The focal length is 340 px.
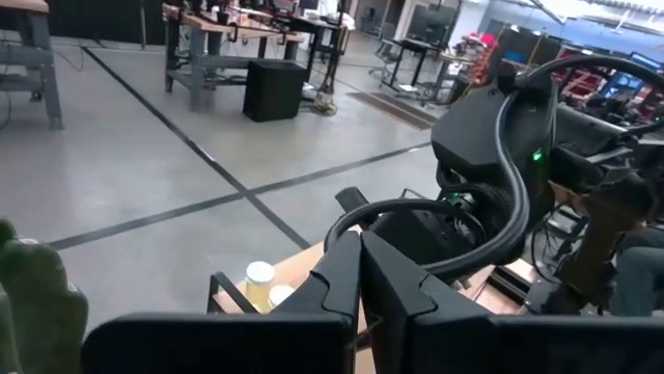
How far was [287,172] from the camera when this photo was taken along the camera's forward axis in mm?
2675

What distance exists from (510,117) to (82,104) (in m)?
3.483

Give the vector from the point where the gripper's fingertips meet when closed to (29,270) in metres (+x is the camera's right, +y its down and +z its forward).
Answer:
(-0.128, 0.012, 0.019)

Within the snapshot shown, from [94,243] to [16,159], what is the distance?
94.0 cm

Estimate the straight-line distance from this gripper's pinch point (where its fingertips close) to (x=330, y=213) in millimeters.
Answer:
2247

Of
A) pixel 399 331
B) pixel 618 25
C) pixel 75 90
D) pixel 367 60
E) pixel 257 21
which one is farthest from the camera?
pixel 367 60

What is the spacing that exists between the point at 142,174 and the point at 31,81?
116.5 cm

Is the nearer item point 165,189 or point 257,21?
point 165,189

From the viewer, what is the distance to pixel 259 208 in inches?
86.16

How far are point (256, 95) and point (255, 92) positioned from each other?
25 millimetres

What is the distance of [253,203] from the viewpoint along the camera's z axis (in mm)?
2215

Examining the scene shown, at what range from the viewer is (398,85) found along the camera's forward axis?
558.6cm

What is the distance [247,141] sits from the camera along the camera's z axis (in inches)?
117.12

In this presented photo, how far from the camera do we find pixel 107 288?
4.646 ft

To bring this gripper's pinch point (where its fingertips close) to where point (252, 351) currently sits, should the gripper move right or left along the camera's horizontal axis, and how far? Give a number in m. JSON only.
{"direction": "left", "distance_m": 0.019}

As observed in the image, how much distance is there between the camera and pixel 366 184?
2.848 meters

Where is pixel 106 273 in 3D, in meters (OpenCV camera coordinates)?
(-1.009, 0.372, 1.473)

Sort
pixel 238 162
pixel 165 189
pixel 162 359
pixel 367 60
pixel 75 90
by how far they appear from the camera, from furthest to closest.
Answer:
pixel 367 60 → pixel 75 90 → pixel 238 162 → pixel 165 189 → pixel 162 359

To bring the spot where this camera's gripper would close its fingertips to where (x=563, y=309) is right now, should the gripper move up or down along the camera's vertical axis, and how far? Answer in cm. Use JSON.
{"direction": "down", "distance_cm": 21.4}

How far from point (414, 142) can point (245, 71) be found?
2106 millimetres

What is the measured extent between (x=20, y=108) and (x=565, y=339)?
3458 mm

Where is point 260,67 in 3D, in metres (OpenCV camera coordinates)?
(-0.695, -1.166, 3.187)

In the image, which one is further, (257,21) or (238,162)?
(257,21)

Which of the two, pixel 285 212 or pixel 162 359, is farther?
pixel 285 212

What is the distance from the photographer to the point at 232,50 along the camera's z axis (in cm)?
378.3

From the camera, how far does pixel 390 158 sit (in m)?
3.432

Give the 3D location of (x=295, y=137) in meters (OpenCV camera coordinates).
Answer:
(-0.382, -0.512, 3.312)
